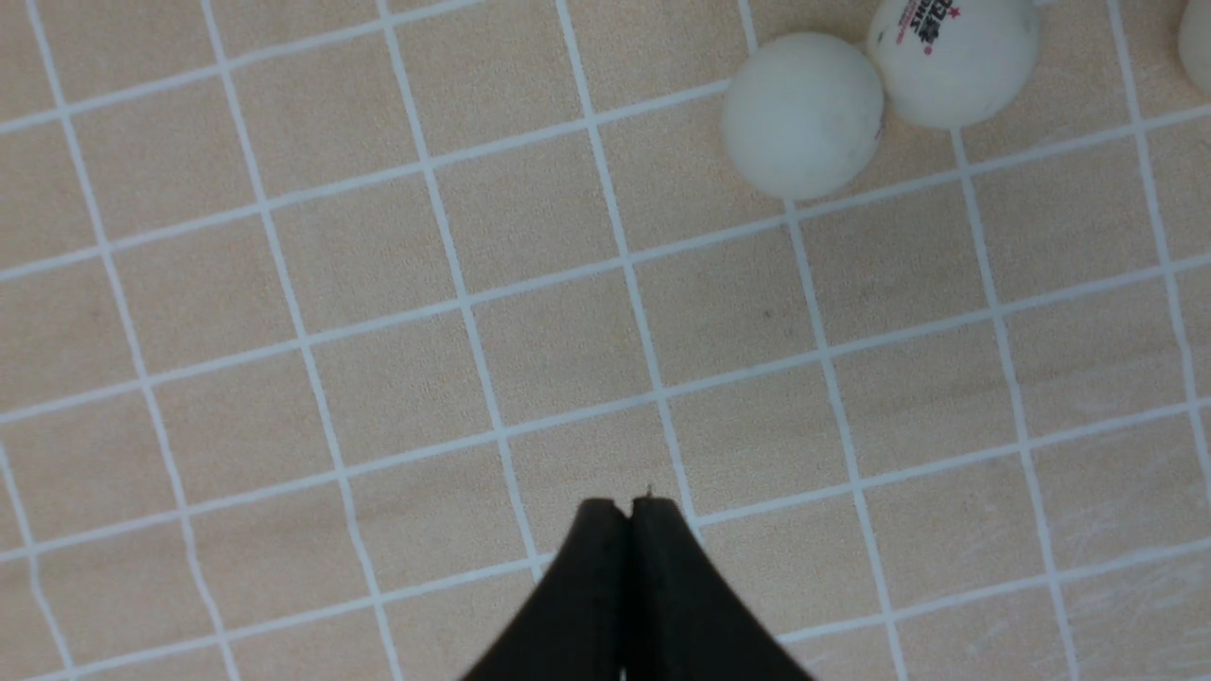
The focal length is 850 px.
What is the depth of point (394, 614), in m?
0.250
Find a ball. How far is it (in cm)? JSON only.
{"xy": [800, 126], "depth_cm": 19.8}
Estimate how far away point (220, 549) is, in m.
0.249
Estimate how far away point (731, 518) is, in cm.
24.5
